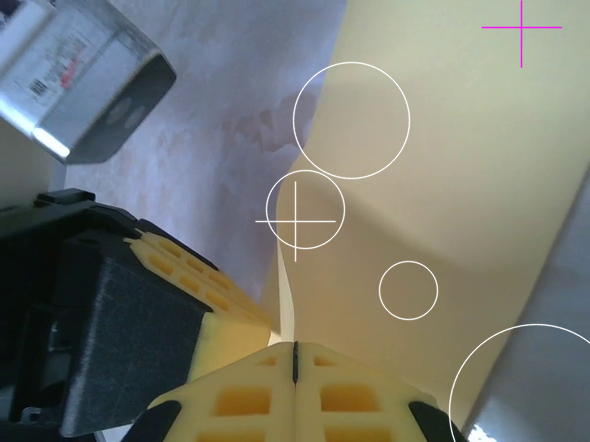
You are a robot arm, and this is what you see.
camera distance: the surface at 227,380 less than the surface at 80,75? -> Yes
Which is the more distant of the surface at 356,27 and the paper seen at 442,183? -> The surface at 356,27
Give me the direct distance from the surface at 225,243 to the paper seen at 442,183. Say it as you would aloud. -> Twelve centimetres
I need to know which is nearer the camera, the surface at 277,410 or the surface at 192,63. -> The surface at 277,410
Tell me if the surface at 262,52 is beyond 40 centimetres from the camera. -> No
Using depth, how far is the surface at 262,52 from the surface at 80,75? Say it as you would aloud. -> Eleven centimetres
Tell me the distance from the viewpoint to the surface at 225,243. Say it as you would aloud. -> Twenty centimetres
